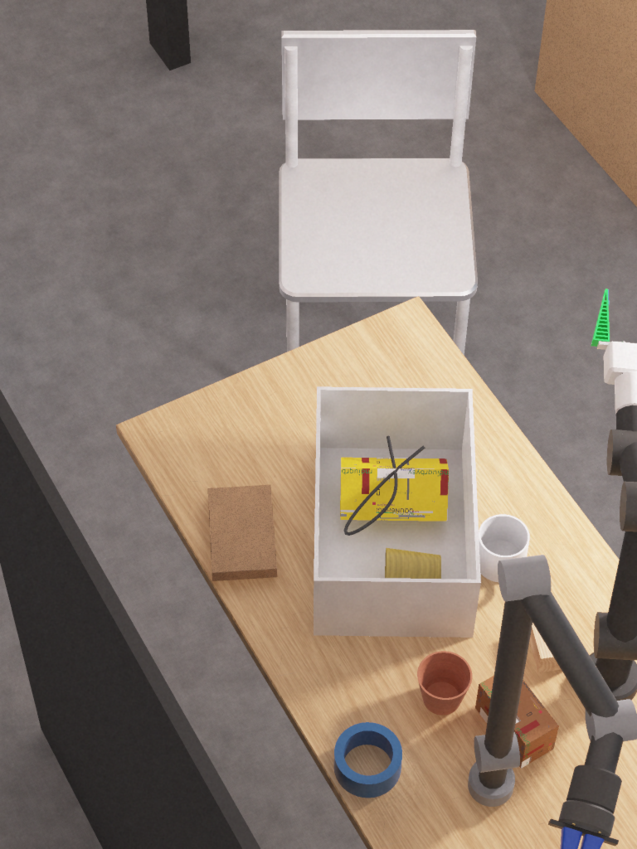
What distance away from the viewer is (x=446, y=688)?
299.4 cm

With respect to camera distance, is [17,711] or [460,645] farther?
[17,711]

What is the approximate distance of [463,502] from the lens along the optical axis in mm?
3208

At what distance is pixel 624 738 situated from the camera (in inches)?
97.68

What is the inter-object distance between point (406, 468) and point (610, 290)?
1766mm

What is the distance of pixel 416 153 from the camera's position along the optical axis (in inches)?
197.20

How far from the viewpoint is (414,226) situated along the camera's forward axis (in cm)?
423.5

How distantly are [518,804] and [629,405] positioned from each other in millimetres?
636

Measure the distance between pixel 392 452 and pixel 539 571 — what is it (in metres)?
0.758

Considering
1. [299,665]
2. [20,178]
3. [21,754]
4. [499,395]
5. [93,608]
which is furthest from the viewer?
[20,178]

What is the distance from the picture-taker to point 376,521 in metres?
3.184

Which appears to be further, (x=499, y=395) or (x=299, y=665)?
(x=499, y=395)

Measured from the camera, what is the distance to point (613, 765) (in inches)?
96.96

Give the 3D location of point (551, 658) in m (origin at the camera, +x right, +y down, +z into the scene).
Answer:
(0.370, 0.373, 2.985)

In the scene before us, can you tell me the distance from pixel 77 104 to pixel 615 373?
102.07 inches

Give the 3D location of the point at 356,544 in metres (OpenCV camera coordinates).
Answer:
(0.064, 0.202, 3.156)

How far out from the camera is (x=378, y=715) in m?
2.969
